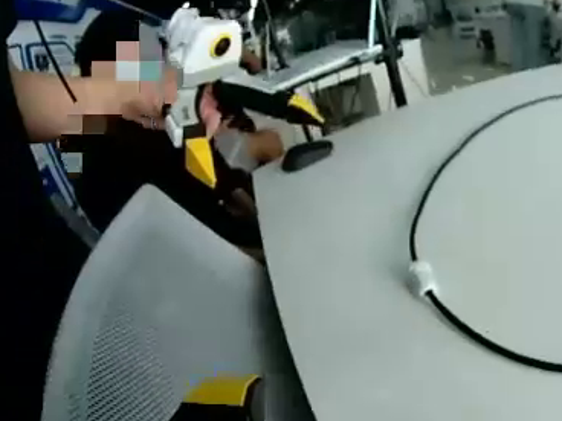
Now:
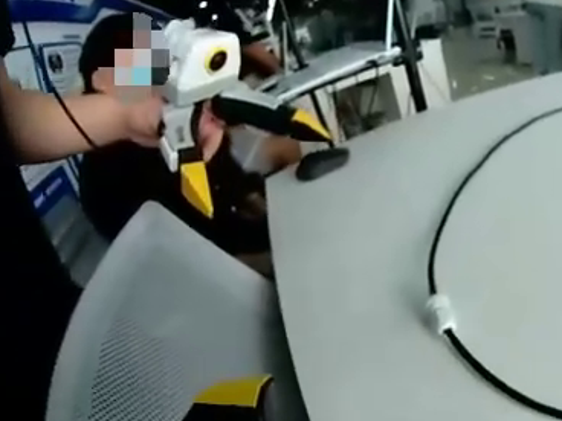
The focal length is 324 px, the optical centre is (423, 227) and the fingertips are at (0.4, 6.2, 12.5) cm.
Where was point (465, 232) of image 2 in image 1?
[444, 208]
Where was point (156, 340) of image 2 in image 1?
[151, 327]
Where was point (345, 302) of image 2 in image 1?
[334, 276]
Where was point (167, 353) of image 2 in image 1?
[162, 339]
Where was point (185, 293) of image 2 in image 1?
[181, 278]
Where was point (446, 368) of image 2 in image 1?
[429, 327]
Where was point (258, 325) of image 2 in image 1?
[253, 311]
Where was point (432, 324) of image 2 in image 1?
[414, 288]
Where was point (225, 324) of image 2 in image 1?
[219, 309]
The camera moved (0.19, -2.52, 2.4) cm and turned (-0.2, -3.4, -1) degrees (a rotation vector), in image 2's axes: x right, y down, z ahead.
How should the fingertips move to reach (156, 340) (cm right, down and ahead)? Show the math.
In image 1: (151, 327)
Lens distortion: too large to triangulate
Depth by eye ≈ 18.8 cm
Right of the camera ≈ -22.3 cm
Down from the camera ≈ 9.5 cm
Offset = (right, down, depth) - fingertips = (-22.3, 9.5, 18.8) - (0.4, 6.2, 12.5) = (-22.7, 3.3, 6.3) cm
Between the fingers? no
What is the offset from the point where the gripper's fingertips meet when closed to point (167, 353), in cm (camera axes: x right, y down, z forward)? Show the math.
In image 1: (162, 339)
Lens distortion: too large to triangulate
Depth by eye ≈ 19.0 cm
Right of the camera ≈ -21.3 cm
Down from the camera ≈ 10.5 cm
Offset = (right, down, depth) - fingertips = (-21.3, 10.5, 19.0) - (0.4, 6.2, 12.5) = (-21.7, 4.3, 6.5) cm
Between the fingers? no
